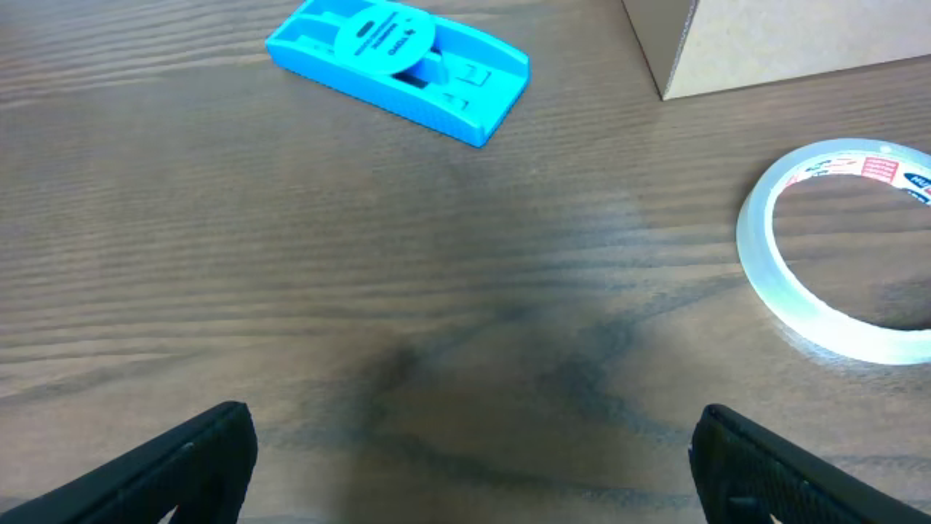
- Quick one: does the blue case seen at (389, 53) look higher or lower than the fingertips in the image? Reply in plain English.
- The blue case seen at (389, 53) is higher in the image.
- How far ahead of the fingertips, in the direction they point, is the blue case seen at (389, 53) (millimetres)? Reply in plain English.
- The approach-axis offset between the TCP and the blue case seen at (389, 53) is 187 mm.
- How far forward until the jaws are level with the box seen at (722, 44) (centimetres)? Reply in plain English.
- The approach-axis offset between the TCP and the box seen at (722, 44) is 16.4 cm.
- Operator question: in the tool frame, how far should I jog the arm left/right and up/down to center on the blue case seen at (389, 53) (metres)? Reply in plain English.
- Aligning the claw with the blue case seen at (389, 53) in the end effector's frame takes 0.040 m left and 0.062 m up.
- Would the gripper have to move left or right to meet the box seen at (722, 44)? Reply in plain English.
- To center on the box seen at (722, 44), the arm must translate right.
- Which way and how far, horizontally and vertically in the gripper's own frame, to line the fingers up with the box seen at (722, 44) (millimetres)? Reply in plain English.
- The sideways and vertical offset from the gripper's axis to the box seen at (722, 44) is 115 mm right and 67 mm up.
